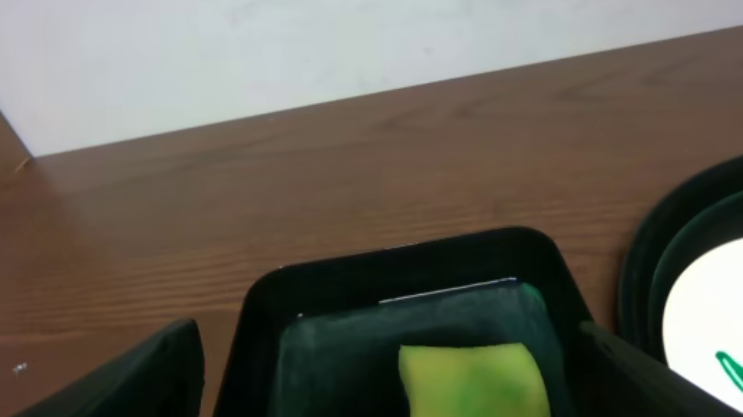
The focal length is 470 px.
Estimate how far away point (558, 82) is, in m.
0.532
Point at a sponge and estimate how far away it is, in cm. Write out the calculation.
Location: (475, 387)
Edges: (407, 395), (545, 390)
Span in pixels = √((545 − 407)² + (395 − 390)²) = 138 px
True span ≈ 6.5 cm
Distance from the camera = focal length × true span ÷ span in pixels = 470 × 6.5 ÷ 138 = 22.1 cm
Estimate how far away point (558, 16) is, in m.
0.554
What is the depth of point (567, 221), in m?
0.348
